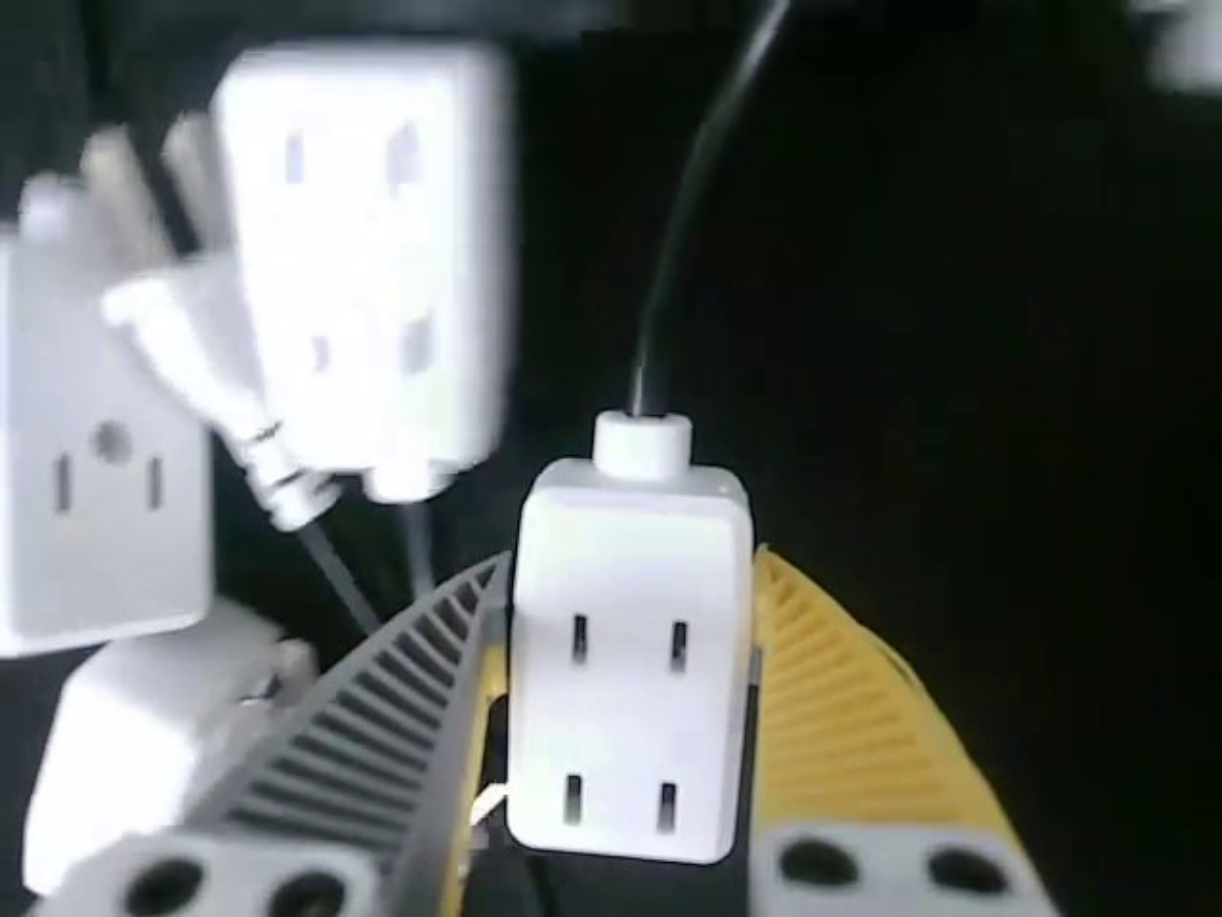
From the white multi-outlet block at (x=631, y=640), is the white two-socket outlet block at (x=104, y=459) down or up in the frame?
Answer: up
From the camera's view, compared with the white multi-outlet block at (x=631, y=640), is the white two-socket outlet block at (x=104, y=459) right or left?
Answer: left
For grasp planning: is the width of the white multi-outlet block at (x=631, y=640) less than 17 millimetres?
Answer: no
